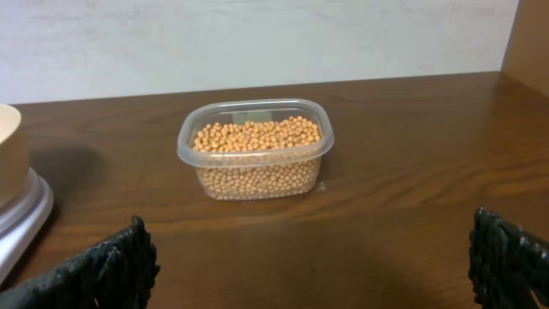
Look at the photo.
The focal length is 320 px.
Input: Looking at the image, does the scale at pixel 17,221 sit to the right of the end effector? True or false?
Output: False.
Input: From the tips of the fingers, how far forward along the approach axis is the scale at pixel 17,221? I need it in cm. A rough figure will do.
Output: About 16 centimeters.
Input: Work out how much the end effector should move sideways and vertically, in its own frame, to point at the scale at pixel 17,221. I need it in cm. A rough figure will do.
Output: Left 26 centimeters and down 12 centimeters.
